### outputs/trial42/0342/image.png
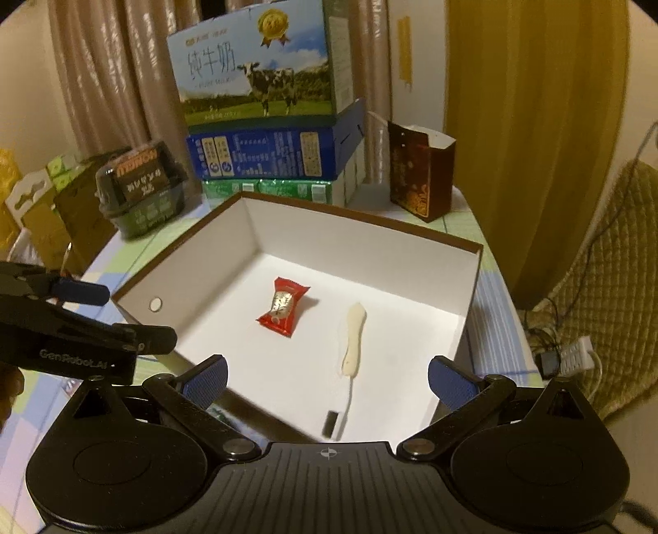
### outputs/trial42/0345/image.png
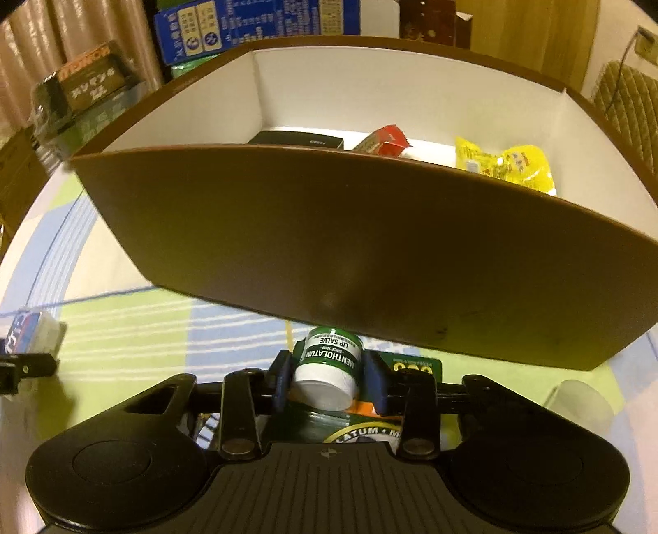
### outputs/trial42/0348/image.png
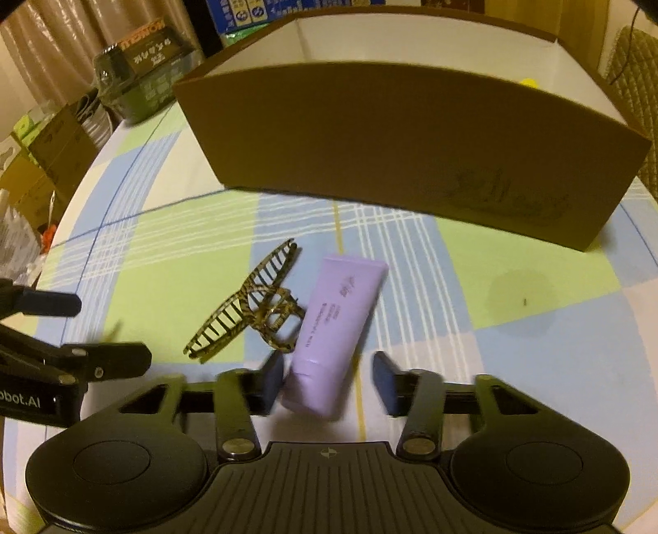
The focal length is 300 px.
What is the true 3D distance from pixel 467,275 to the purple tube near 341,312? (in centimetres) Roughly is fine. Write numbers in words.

Ten centimetres

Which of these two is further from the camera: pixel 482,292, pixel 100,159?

Pixel 100,159

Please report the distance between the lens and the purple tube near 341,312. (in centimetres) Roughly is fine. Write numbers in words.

Nineteen centimetres

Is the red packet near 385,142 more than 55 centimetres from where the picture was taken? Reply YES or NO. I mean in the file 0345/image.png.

NO

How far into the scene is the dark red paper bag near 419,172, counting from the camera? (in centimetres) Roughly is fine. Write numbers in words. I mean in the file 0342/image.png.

Fifty centimetres

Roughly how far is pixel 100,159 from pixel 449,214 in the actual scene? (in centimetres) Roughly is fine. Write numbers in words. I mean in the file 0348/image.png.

Fifty-nine centimetres

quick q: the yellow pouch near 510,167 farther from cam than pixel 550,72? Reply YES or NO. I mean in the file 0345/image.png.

NO

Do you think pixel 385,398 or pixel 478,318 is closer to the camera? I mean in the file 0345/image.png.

Pixel 385,398

